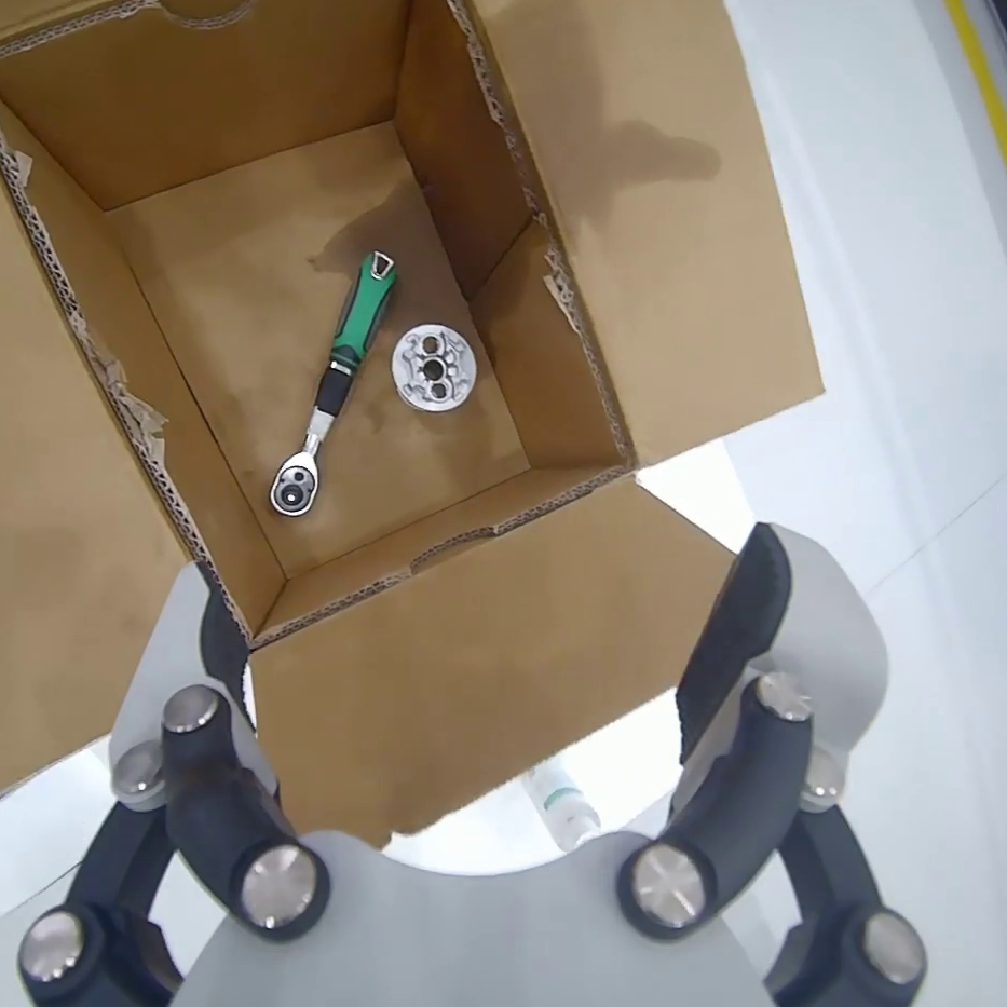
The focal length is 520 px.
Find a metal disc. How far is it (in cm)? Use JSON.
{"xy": [434, 369], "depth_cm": 36.8}
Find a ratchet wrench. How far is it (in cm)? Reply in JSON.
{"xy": [342, 380], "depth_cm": 38.0}
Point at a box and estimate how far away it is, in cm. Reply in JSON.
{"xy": [180, 133], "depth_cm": 30.4}
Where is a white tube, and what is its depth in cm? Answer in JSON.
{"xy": [563, 802], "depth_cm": 40.8}
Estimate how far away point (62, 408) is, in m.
0.21
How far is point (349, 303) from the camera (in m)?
0.37
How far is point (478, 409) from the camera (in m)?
0.42
